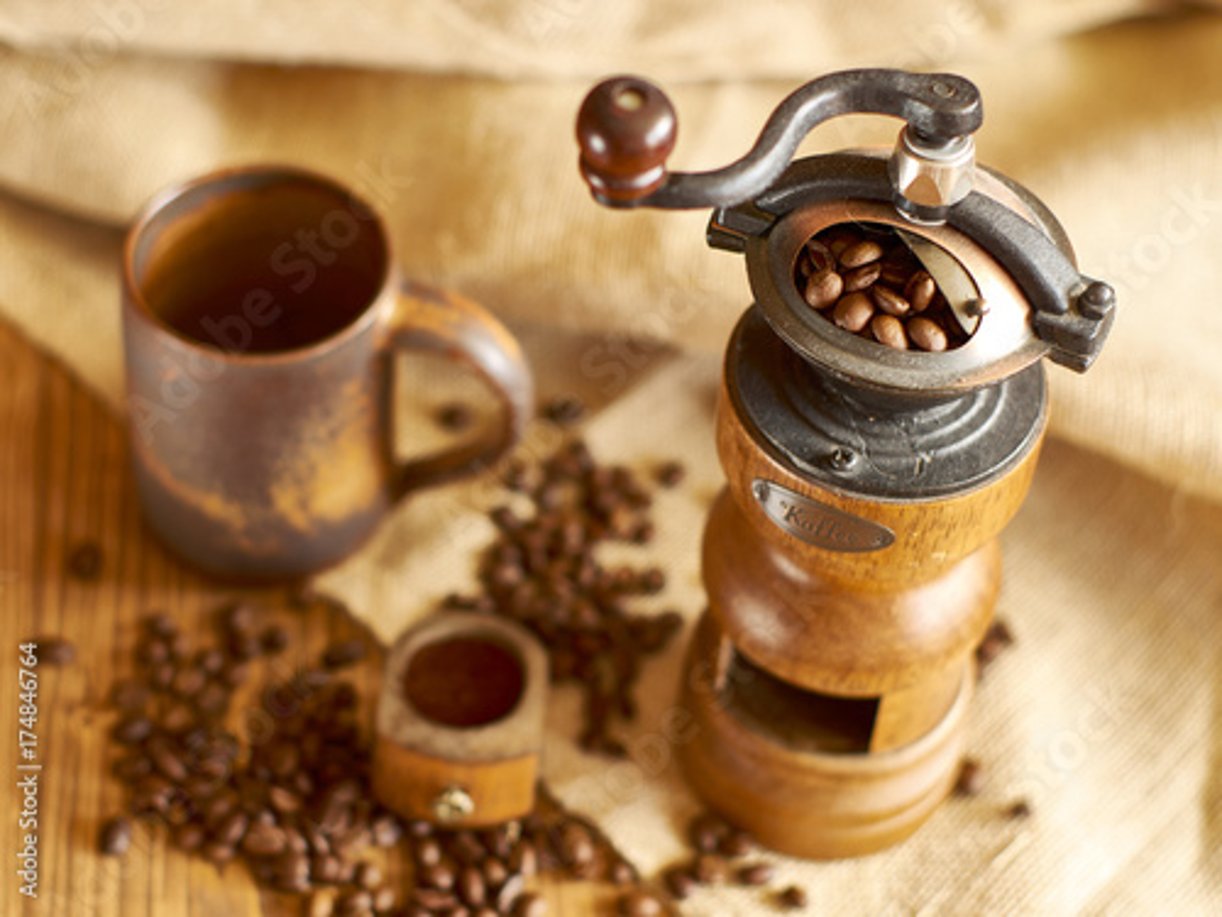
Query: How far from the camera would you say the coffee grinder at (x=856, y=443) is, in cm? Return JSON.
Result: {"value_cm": 51.7}
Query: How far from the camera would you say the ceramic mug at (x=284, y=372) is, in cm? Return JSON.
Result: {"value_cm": 59.6}
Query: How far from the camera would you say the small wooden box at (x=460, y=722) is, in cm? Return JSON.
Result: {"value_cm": 59.4}
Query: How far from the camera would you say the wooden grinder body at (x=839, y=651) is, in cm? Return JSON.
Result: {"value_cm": 56.0}
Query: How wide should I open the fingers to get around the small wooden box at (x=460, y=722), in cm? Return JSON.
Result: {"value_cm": 4.3}
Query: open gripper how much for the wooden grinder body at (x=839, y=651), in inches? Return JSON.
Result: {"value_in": 3.6}
